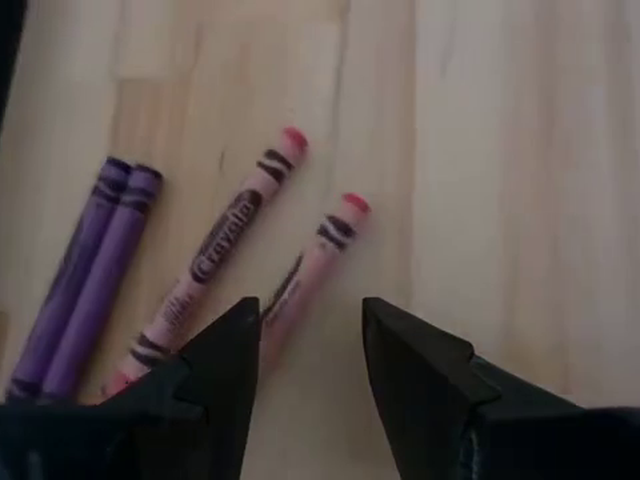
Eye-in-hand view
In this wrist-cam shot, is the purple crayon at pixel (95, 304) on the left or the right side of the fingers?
left
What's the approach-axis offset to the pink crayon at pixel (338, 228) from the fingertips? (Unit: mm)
9 millimeters
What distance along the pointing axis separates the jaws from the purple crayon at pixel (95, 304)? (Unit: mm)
7 millimeters
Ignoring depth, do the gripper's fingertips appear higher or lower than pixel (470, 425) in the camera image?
higher
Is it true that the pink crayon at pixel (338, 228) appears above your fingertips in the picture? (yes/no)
yes
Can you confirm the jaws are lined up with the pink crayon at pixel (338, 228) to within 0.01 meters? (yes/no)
no
